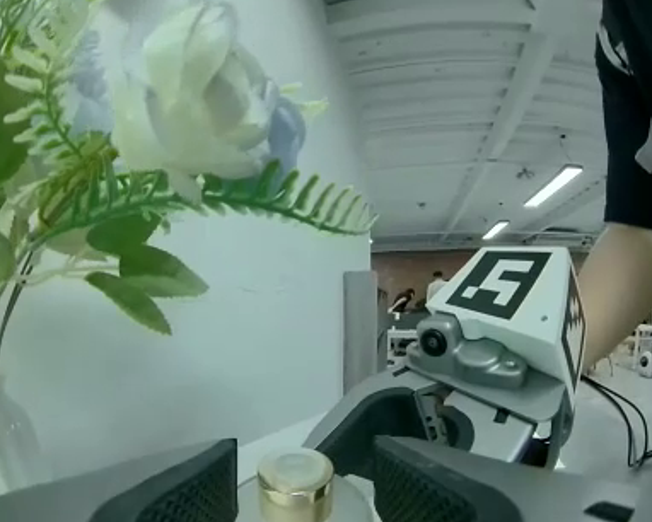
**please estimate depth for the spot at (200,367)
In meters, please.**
0.279

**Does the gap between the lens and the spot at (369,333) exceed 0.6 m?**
yes

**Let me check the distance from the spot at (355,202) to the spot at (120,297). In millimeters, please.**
89

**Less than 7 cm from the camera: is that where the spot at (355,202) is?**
no

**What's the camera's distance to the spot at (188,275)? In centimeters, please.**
11.7

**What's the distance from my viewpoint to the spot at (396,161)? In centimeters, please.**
329.7

